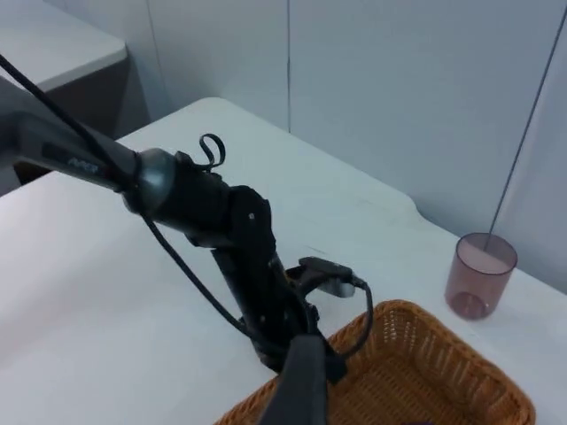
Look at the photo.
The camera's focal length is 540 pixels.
Prompt: Is the cup near [478, 275] nearer to the camera than the point at [34, 161], or the other way round? Answer in JSON.
Response: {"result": "point at [34, 161]"}

Prompt: Depth estimate for the point at [497, 63], please. Measure in millimeters. Answer in JSON.
Response: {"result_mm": 659}

Prompt: Depth to the point at [387, 250], please. Measure in millimeters. Answer in JSON.
Response: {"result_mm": 789}

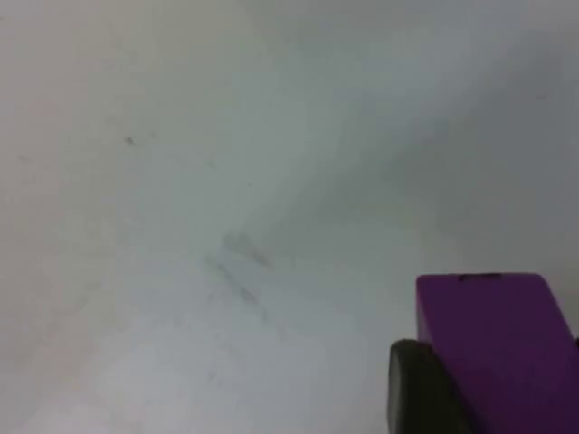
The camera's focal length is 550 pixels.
Prompt: Is the block near [493, 348] nearer to the camera than the point at [182, 160], or the other way round? Answer in JSON.
Response: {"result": "block near [493, 348]"}

Prompt: Depth estimate for the point at [28, 243], please. Measure in millimeters. Answer in JSON.
Response: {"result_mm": 185}

Prompt: Depth to the point at [418, 214], please. Measure in millimeters. Answer in JSON.
Response: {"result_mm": 193}

